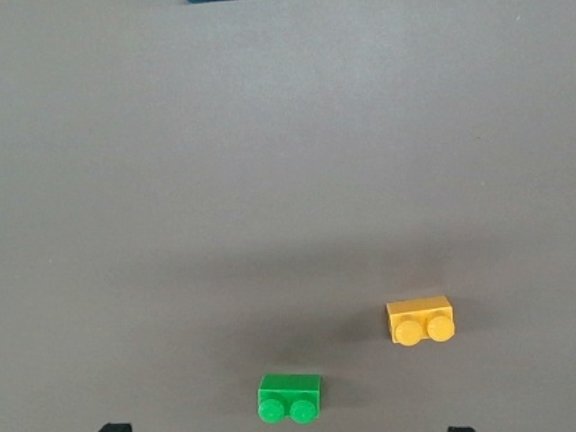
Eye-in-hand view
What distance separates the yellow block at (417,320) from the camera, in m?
It's roughly 0.524 metres from the lens.
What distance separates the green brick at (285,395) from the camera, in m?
It's roughly 0.545 metres from the lens.
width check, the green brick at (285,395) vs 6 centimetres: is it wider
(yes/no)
no
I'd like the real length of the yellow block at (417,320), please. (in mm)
Roughly 61 millimetres.
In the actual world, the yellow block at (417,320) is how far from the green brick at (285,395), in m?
Roughly 0.155 metres in a straight line.
